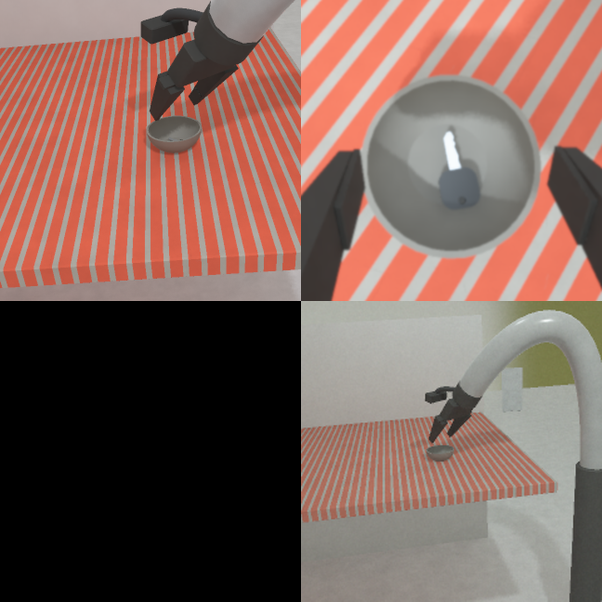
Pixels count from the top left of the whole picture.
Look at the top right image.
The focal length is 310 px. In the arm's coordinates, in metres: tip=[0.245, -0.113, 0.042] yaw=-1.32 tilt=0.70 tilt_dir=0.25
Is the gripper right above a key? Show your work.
Key: at (458, 180)
Where the gripper would land if lowered vertically: (446, 170)
Error right in the image ≈ 0.006 m
Error up in the image ≈ -0.005 m
Image right, in the arm's axes = (cos(yaw), sin(yaw)) = (cos(-1.32), sin(-1.32)) = (0.248, -0.969)
Image up, in the arm's axes = (-sin(yaw), cos(yaw)) = (0.969, 0.248)
Move = error right · image right + error up · image up = 0.006 · (0.248, -0.969) + (-0.005) · (0.969, 0.248) = (-0.003, -0.007) m
New position = tip + move = (0.245, -0.113) + (-0.003, -0.007) = (0.242, -0.120) m
Distance to move = √((-0.003)² + (-0.007)²) = 0.008 m
Lined up (within 0.02 m)? 0.008 < 0.02, so yes
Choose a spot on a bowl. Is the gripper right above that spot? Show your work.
Bowl: at (421, 159)
Where the gripper would land if lowered vertically: (446, 170)
Error right in the image ≈ -0.014 m
Error up in the image ≈ 0.007 m
Image right, in the arm's axes = (cos(yaw), sin(yaw)) = (cos(-1.32), sin(-1.32)) = (0.248, -0.969)
Image up, in the arm's axes = (-sin(yaw), cos(yaw)) = (0.969, 0.248)
Move = error right · image right + error up · image up = -0.014 · (0.248, -0.969) + 0.007 · (0.969, 0.248) = (0.003, 0.015) m
New position = tip + move = (0.245, -0.113) + (0.003, 0.015) = (0.248, -0.098) m
Distance to move = √(0.003² + 0.015²) = 0.015 m
Lined up (within 0.02 m)? 0.015 < 0.02, so yes
